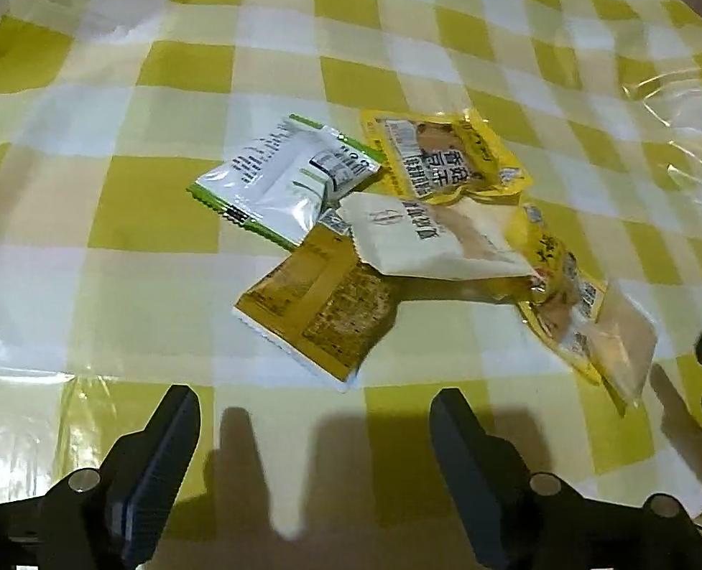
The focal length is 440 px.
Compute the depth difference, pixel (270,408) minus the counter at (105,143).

-1.3 inches

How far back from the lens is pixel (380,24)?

12.3 inches

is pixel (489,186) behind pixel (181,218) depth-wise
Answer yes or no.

yes

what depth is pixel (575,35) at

15.0 inches

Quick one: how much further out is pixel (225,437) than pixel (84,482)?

2.9 inches

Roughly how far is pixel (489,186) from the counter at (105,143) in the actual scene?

8.0 inches

